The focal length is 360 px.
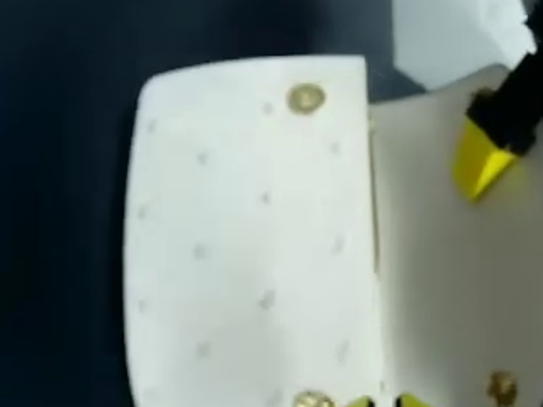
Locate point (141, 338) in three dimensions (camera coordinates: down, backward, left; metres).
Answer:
(0.073, -0.193, 0.080)

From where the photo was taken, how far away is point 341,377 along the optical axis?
0.606 feet

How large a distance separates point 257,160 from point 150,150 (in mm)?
69

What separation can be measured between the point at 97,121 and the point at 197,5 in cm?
13.7

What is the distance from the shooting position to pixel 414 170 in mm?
200

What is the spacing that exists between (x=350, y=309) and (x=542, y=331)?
106 millimetres

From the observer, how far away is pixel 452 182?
175mm

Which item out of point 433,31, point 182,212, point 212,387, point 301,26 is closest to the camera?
point 212,387

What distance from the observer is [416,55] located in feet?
1.427

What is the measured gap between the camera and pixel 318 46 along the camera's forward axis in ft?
1.211

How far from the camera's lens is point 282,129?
218mm

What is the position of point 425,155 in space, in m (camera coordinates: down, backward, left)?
(-0.030, -0.194, -0.086)

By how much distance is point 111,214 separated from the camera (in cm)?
22.8

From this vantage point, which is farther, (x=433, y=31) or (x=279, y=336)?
(x=433, y=31)

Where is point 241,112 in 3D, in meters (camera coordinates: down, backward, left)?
(-0.056, -0.220, 0.020)

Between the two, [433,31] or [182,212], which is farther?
[433,31]

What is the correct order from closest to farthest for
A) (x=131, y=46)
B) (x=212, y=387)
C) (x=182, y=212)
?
(x=212, y=387) < (x=182, y=212) < (x=131, y=46)

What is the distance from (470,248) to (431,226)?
0.095ft

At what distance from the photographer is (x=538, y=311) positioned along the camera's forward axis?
11.7 cm

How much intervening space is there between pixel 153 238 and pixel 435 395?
0.186 meters

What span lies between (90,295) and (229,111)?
144mm

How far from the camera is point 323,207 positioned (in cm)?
20.7

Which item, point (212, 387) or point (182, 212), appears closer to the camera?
point (212, 387)
